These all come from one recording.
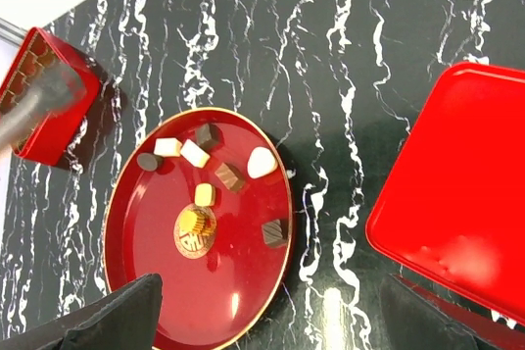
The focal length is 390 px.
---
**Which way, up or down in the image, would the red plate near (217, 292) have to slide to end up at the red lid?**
Up.

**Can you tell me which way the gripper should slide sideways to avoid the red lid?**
Left.

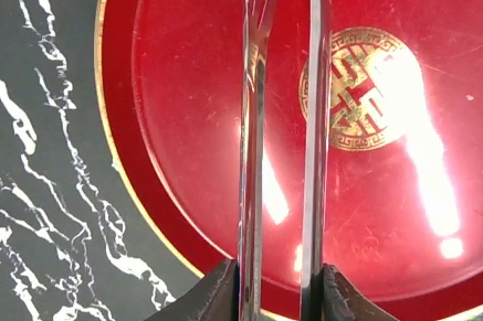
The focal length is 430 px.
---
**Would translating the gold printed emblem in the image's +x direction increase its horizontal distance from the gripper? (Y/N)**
Y.

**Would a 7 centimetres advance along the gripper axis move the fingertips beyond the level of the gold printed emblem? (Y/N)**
N.

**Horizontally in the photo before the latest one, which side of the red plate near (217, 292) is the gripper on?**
Right.

